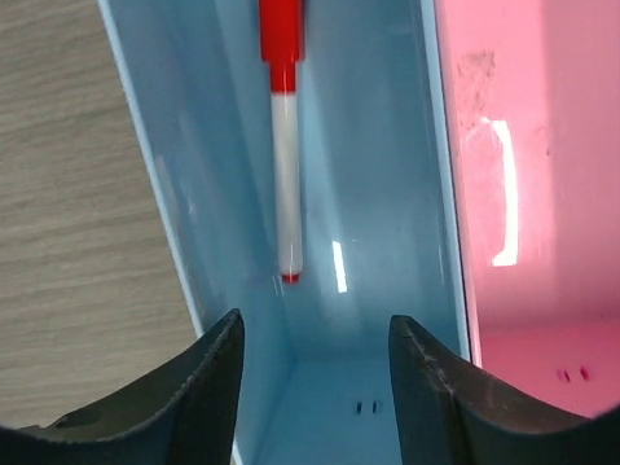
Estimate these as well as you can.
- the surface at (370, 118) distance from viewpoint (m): 0.186
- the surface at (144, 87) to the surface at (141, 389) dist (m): 0.076
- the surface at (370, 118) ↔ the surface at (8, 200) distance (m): 0.155
